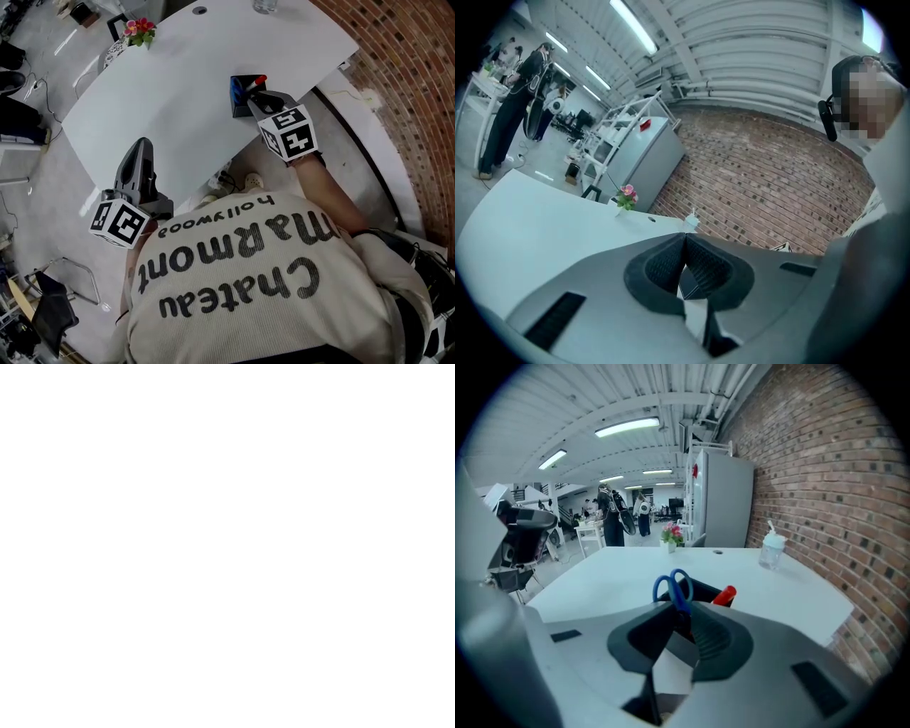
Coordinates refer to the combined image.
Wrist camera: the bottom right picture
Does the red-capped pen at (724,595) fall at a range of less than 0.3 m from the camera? Yes.
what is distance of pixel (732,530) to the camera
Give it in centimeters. About 104.5 cm.
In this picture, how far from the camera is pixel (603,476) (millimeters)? About 3550 mm.
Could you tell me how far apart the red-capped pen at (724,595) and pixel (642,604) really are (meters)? About 0.230 m.
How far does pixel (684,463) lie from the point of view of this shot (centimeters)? About 356.3 cm.
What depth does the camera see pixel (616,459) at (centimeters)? About 267.2 cm.
